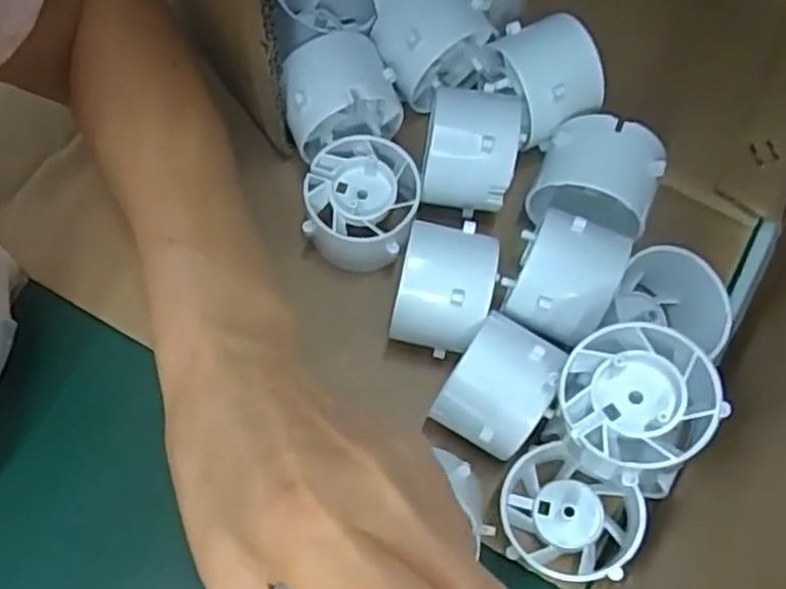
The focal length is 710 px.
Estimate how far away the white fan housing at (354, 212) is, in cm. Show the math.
Endpoints: (361, 135), (361, 274)
Real span ≈ 6.0 cm
Span in the image = 274 - 135 = 139 px
Distance from the camera = focal length * real span / span in the image = 710 * 6.0 / 139 = 30.6 cm
